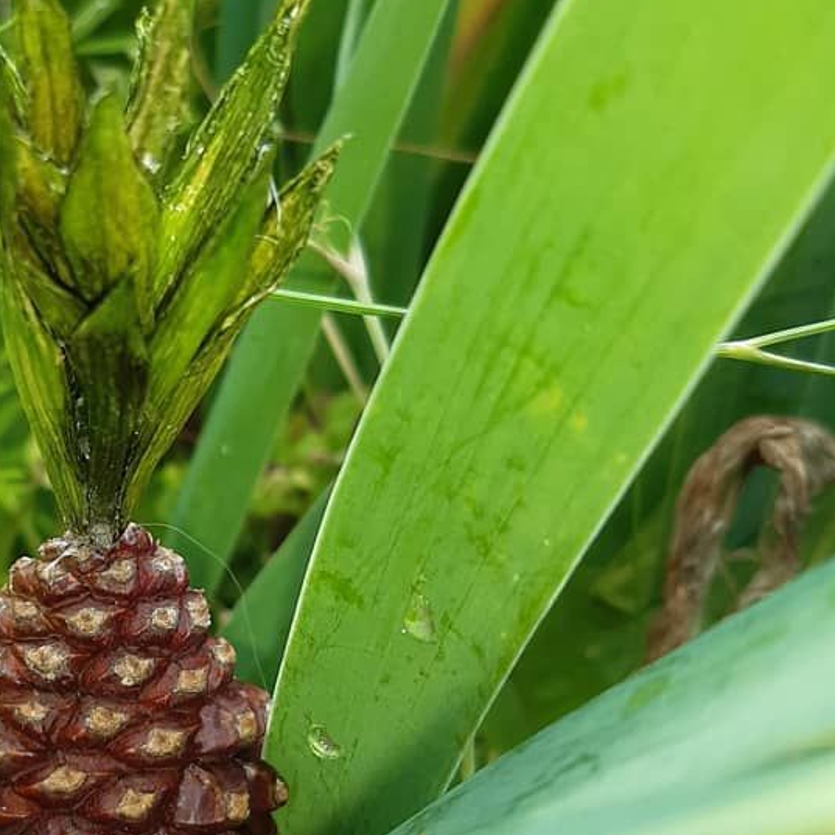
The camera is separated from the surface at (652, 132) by 20.4 centimetres.
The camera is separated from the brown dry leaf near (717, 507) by 30.8 centimetres.
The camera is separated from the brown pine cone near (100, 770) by 25.0 centimetres.
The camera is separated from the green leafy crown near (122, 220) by 20.4 centimetres.
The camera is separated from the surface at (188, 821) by 25.2 centimetres.
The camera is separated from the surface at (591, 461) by 22.6 centimetres.
